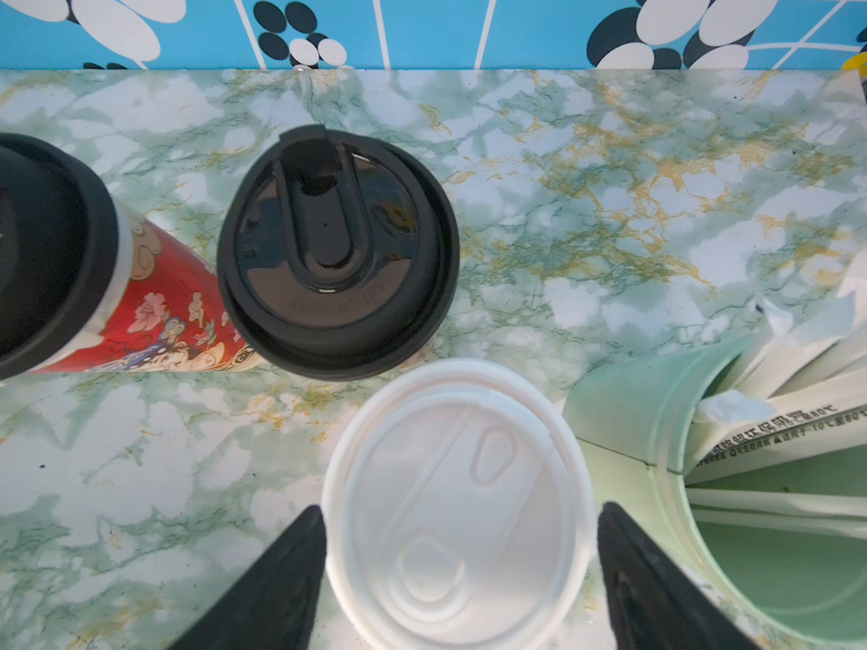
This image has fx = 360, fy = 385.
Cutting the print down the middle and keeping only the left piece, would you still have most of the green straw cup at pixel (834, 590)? no
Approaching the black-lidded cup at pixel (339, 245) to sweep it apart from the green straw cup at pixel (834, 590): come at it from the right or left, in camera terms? right
